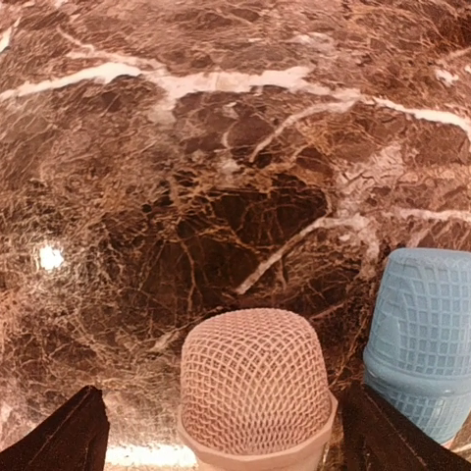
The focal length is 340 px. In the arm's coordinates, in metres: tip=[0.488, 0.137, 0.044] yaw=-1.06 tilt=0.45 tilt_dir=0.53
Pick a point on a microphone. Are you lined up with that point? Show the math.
Microphone: at (258, 406)
Where the gripper would land: (225, 406)
Gap right in the picture ≈ 0.008 m
Gap up in the picture ≈ 0.009 m
Picture right, in the arm's axes = (cos(yaw), sin(yaw)) = (cos(-1.06), sin(-1.06)) = (0.489, -0.872)
Picture up, in the arm's axes = (-sin(yaw), cos(yaw)) = (0.872, 0.489)
Move = gap right × picture right + gap up × picture up = 0.008 × (0.489, -0.872) + 0.009 × (0.872, 0.489) = (0.012, -0.003) m
New position = tip + move = (0.488, 0.137) + (0.012, -0.003) = (0.500, 0.134) m
Distance to move = √(0.012² + (-0.003)²) = 0.012 m
Lined up (within 0.02 m)? 0.012 < 0.02, so yes
